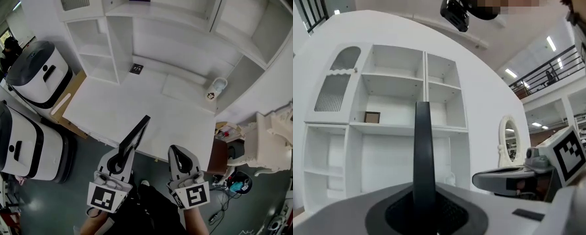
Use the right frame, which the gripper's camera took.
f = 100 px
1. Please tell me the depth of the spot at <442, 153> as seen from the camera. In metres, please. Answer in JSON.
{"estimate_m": 0.787}
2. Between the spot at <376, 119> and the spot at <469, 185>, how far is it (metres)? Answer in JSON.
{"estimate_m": 0.776}
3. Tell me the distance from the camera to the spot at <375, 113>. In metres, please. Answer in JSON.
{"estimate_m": 0.638}
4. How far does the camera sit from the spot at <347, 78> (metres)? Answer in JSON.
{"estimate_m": 0.416}
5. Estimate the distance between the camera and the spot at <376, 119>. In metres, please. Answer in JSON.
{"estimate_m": 0.627}
